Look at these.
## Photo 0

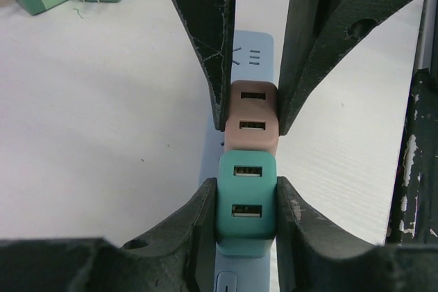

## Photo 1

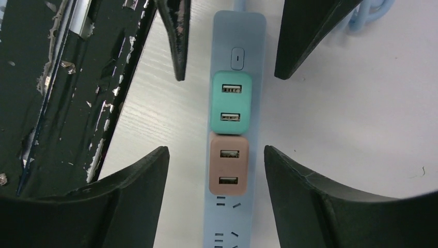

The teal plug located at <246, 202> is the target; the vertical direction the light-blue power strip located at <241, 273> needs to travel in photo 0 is up.
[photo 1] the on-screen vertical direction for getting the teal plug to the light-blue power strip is up
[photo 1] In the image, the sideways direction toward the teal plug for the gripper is right.
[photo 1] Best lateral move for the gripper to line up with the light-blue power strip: right.
